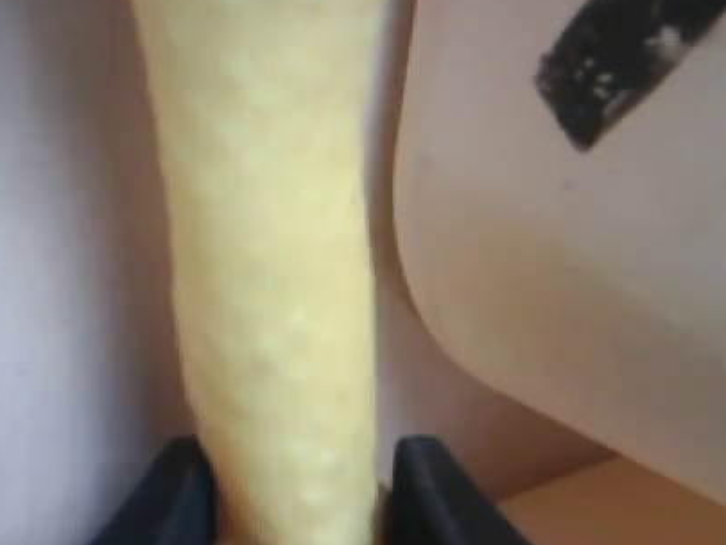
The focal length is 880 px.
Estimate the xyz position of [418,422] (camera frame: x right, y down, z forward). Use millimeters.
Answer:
(11, 29, 172)

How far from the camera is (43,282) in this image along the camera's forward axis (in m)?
0.114

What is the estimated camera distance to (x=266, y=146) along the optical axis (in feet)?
0.286

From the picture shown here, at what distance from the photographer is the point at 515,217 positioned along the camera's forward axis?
0.420ft

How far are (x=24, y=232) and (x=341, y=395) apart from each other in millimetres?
46

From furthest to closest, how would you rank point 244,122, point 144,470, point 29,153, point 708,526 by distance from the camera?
point 708,526 > point 144,470 > point 29,153 > point 244,122

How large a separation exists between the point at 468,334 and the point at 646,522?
0.069 m

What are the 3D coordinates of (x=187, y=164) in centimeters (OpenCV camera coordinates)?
(-1.8, -1.1, 8.9)

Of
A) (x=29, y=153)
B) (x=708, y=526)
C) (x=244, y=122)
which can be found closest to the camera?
(x=244, y=122)

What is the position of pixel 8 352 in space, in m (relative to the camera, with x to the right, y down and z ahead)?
(-0.046, 0.010, 0.113)

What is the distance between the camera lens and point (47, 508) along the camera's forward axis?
0.122 metres

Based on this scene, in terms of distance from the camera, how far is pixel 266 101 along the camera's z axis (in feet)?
0.280

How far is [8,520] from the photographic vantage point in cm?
11.9

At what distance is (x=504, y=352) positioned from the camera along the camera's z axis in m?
0.142

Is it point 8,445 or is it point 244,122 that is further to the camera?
point 8,445

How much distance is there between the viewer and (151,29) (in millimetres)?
85

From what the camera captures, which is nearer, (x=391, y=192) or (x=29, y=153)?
(x=29, y=153)

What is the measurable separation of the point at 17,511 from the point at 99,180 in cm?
4.7

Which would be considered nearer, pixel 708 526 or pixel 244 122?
pixel 244 122

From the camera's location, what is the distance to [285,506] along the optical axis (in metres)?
0.100

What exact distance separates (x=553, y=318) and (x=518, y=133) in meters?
0.027

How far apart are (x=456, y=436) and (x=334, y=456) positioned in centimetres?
8.5

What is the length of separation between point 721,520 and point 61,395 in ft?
0.453
